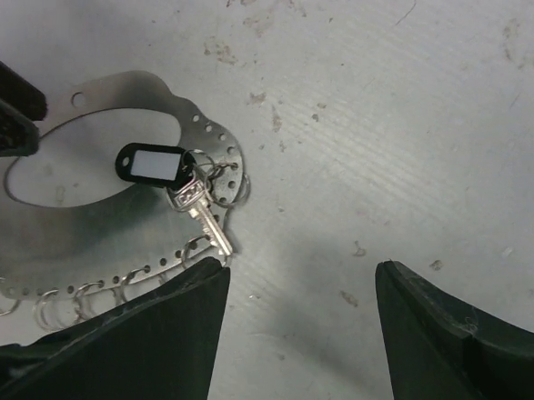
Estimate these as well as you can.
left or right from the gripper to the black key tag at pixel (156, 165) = left
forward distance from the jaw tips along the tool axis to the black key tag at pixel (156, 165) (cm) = 7.6
